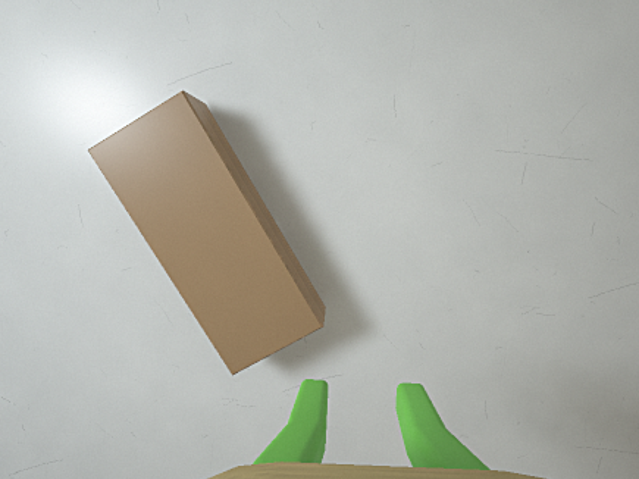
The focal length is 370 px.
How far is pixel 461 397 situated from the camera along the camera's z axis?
9.43 inches

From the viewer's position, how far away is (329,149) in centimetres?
22.0

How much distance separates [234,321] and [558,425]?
22.4 centimetres

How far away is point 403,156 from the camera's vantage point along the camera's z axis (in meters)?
0.218

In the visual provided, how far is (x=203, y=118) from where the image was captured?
19.6cm

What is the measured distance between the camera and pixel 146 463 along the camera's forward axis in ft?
0.851

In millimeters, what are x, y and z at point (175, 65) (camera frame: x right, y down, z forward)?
(-84, -102, 218)

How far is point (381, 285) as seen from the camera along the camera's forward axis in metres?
0.231

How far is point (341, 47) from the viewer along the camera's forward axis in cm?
21.1

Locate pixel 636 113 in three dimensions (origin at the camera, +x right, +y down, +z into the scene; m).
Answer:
(0.187, -0.074, 0.207)

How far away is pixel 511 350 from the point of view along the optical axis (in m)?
0.233

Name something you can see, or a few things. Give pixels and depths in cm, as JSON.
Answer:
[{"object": "block", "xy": [210, 231], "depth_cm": 19.7}]

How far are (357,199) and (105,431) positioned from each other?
234mm

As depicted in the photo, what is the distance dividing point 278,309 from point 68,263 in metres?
0.145
